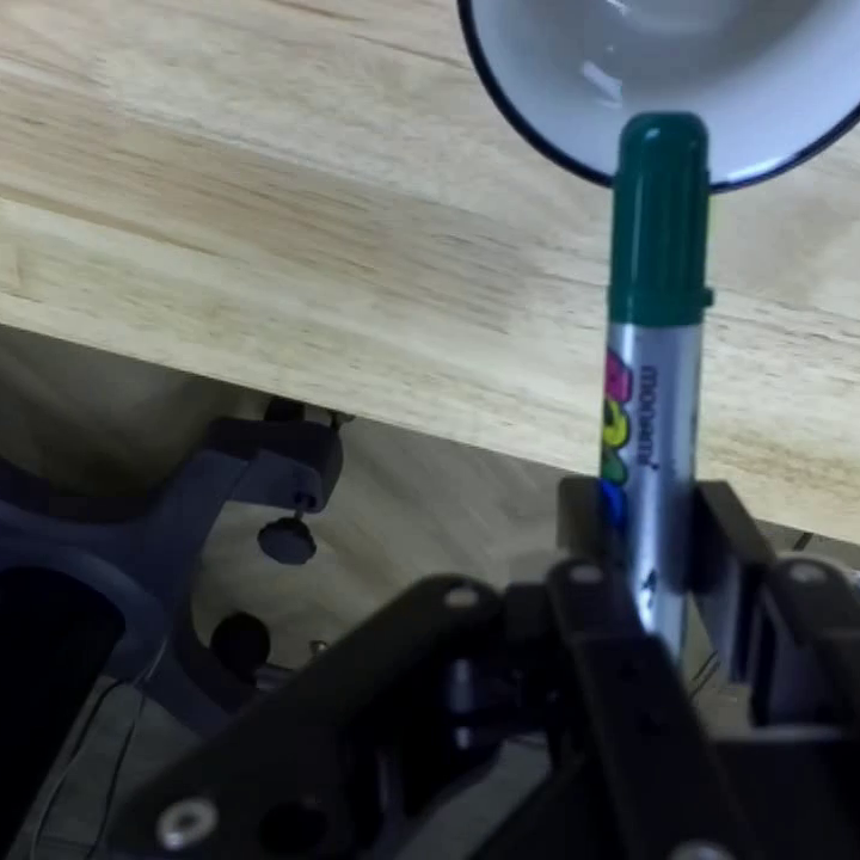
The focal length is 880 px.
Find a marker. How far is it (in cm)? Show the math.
Pixel: (661, 296)
Endpoints: (605, 382), (699, 387)
Size in pixels = √((699 - 605)² + (387 - 382)²) = 94 px
True size ≈ 1.7 cm
Distance = focal length · true size / size in pixels = 880 · 1.7 / 94 = 15.9 cm
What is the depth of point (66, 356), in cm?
139.4
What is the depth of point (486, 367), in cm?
37.1
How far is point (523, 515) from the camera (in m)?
1.501
